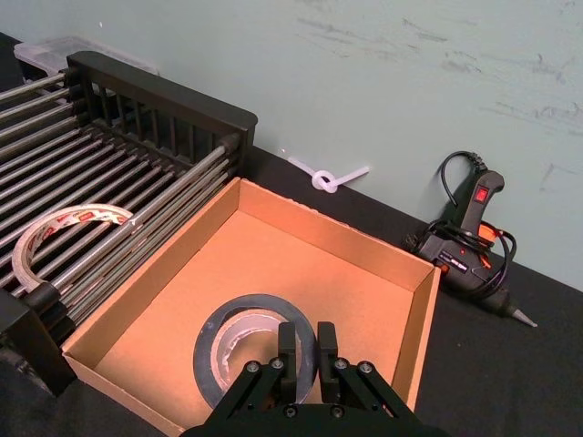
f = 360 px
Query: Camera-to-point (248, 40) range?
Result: 37.5 cm
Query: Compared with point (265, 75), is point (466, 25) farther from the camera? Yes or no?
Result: no
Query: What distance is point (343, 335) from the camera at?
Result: 28.4 cm
